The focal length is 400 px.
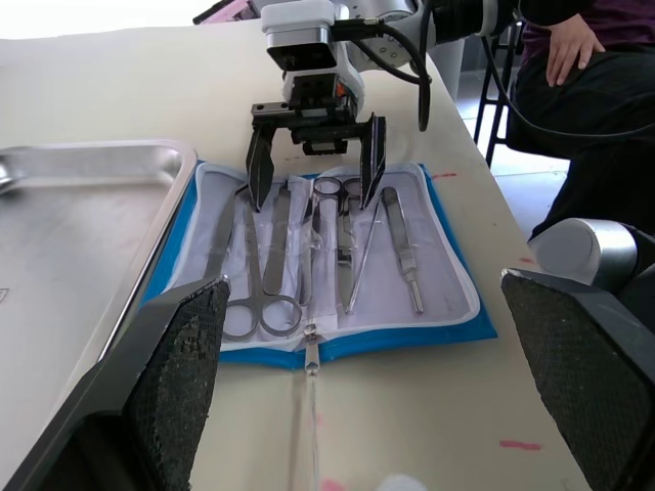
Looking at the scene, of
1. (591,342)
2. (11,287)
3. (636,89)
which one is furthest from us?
(636,89)

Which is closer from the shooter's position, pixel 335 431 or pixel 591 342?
pixel 591 342

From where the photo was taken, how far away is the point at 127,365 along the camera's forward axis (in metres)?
0.060

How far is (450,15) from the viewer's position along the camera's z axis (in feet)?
1.091

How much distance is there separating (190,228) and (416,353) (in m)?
0.160

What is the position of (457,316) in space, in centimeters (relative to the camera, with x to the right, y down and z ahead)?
(6.8, 3.8, 21.1)

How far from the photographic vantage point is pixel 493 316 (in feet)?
0.698

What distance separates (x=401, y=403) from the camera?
18.7 cm

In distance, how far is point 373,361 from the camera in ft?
0.666

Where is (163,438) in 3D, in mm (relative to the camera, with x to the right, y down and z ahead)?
(-26, 31, 63)

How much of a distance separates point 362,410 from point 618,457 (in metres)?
0.135

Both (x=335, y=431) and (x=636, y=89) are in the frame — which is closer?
(x=335, y=431)

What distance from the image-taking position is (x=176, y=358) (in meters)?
0.069

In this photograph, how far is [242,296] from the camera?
0.235 metres

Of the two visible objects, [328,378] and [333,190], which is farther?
[333,190]

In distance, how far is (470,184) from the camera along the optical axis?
29.4 cm

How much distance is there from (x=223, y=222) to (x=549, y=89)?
926 millimetres

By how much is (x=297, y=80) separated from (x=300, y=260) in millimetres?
135

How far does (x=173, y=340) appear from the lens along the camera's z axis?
0.068m

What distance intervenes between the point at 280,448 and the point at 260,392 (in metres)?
0.029

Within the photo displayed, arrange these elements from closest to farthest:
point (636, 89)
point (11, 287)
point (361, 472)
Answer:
point (361, 472), point (11, 287), point (636, 89)

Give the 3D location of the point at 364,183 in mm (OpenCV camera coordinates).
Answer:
(24, -40, 272)

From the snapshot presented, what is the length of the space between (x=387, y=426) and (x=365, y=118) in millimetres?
288
